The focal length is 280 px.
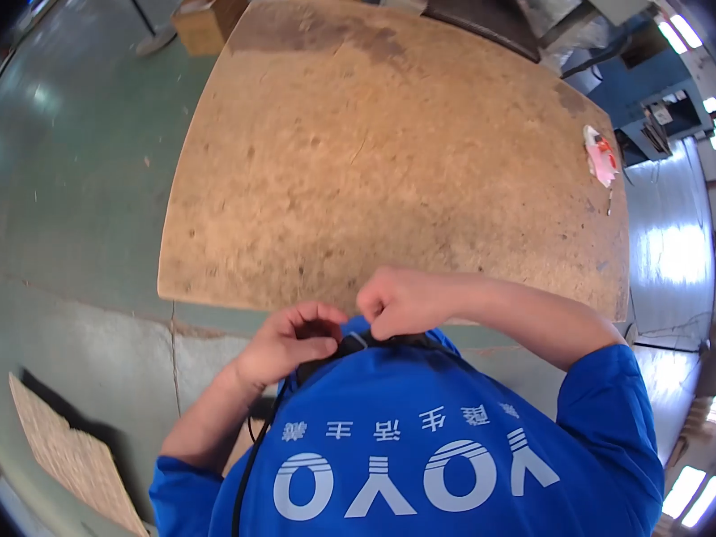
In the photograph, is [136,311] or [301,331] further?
[136,311]

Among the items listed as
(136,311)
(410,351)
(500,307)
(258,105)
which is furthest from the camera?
(136,311)

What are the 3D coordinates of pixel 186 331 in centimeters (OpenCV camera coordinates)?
(-87.3, 32.0, 117.6)

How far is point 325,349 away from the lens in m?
0.295

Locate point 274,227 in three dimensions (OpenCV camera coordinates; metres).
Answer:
(-0.170, -0.084, 0.544)

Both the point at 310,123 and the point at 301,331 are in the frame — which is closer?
the point at 301,331

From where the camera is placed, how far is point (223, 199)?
20.85 inches

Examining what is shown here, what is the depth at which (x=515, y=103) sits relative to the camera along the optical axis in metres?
0.658

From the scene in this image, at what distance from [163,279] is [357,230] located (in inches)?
17.62

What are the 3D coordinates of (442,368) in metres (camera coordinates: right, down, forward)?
(0.089, 0.104, 0.266)

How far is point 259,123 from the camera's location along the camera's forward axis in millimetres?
547

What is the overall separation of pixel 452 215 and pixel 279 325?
0.479 m

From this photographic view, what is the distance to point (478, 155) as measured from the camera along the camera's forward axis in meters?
0.625

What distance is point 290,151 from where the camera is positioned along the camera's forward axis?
0.556 metres

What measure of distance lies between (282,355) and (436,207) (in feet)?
1.567

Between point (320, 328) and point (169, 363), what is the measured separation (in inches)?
52.88

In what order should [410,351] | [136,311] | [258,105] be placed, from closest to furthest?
1. [410,351]
2. [258,105]
3. [136,311]

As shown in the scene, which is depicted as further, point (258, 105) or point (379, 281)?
point (258, 105)

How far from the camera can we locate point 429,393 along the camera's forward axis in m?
0.232

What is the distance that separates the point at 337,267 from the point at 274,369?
312 millimetres

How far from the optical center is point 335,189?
22.38 inches

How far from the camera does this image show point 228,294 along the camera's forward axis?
526mm

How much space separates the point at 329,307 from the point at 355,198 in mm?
321
